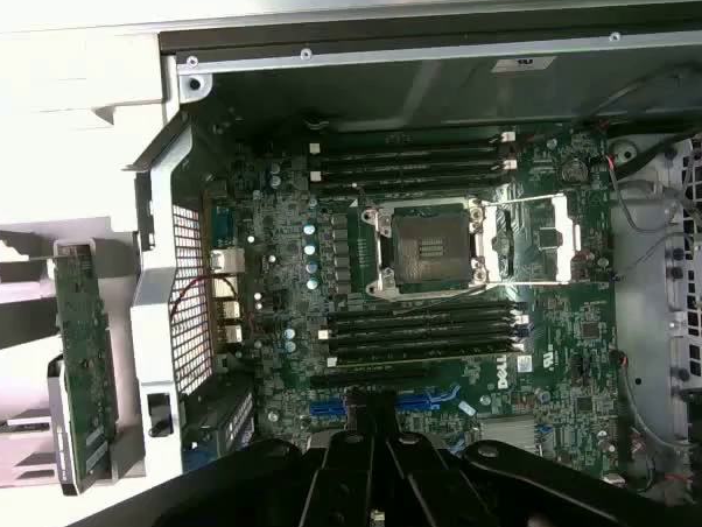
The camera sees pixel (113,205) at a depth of 0.213 meters.
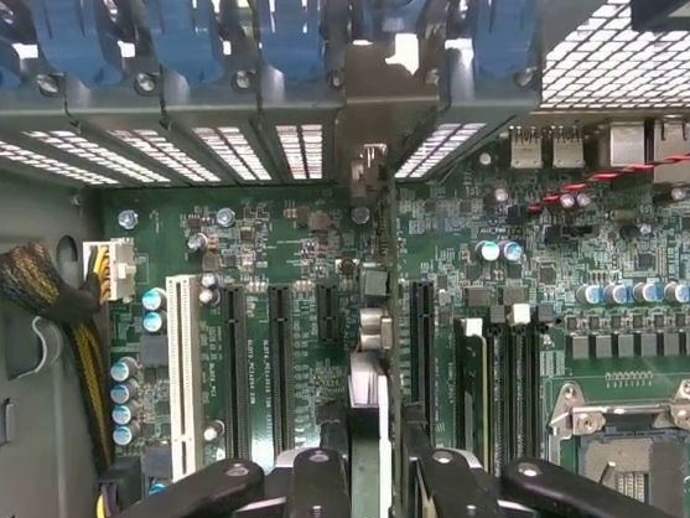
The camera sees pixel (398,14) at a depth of 0.096 meters.
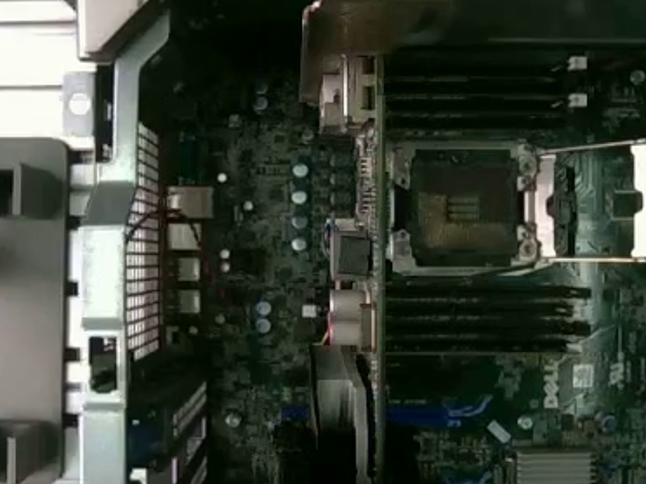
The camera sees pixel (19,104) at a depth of 0.407 meters.
